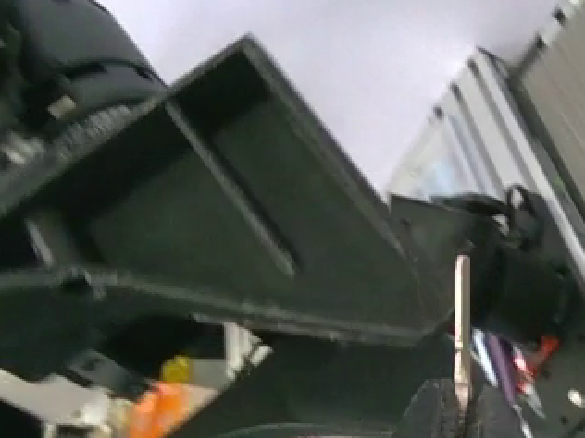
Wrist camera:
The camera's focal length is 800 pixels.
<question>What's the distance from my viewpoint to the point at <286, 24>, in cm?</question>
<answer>74.5 centimetres</answer>
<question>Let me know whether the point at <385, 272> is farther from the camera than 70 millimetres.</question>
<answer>yes</answer>
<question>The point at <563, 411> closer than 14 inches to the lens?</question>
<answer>no</answer>
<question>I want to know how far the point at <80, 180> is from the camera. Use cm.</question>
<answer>19.1 centimetres</answer>
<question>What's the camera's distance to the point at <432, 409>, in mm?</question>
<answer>120 millimetres</answer>
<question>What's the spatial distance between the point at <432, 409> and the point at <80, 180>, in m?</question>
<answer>0.103 metres</answer>
